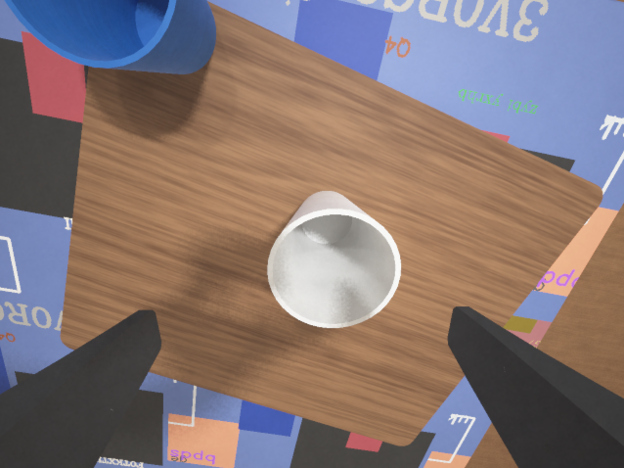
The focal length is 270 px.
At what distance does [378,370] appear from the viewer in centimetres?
31.8

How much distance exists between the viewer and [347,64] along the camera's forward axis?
21.3 cm

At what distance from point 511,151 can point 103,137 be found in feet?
1.139

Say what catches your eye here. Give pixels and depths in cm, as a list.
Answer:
- cup [333, 263]: 22.8 cm

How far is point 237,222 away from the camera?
258mm

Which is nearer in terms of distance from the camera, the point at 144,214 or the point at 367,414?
the point at 144,214

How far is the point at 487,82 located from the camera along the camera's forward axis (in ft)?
0.712

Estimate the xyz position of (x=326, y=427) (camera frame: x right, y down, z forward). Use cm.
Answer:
(1.8, 24.9, 35.4)

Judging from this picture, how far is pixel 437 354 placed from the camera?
0.309 metres

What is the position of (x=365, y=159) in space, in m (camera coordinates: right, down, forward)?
(0.046, -0.065, 0.237)

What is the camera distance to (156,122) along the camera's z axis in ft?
0.748

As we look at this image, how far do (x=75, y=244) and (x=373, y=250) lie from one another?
0.283 metres

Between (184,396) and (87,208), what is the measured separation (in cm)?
24.4

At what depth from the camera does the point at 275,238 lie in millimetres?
263

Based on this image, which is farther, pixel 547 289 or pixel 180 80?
pixel 547 289

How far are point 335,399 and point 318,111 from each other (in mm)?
324

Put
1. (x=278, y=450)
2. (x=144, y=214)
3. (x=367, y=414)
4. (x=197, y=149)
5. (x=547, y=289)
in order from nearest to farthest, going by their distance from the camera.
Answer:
(x=197, y=149)
(x=144, y=214)
(x=547, y=289)
(x=367, y=414)
(x=278, y=450)

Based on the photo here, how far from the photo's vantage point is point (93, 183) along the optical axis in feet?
0.807
